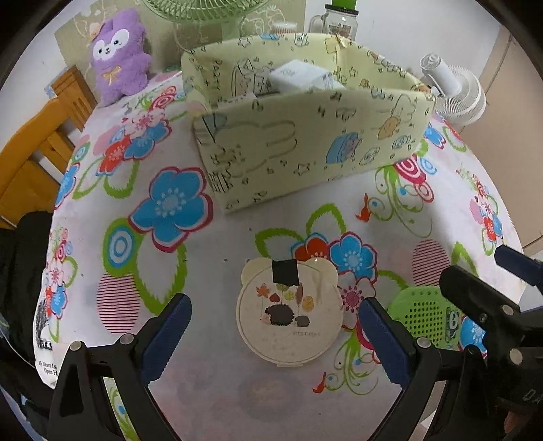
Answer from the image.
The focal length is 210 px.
Is it the spot at pixel (153, 306) or the spot at pixel (340, 69) that's farther from the camera?
the spot at pixel (340, 69)

What's the z-distance of the spot at pixel (170, 205) from the camera? I need it in cm.
roughly 17.4 cm

Which of the spot at pixel (165, 287) and the spot at pixel (396, 362) is the camera farther from?
the spot at pixel (165, 287)

what depth is the spot at pixel (154, 361) at
I need it in cm.
roughly 6.4 cm

depth of the spot at pixel (391, 124)
I need it in cm.
roughly 12.2 cm

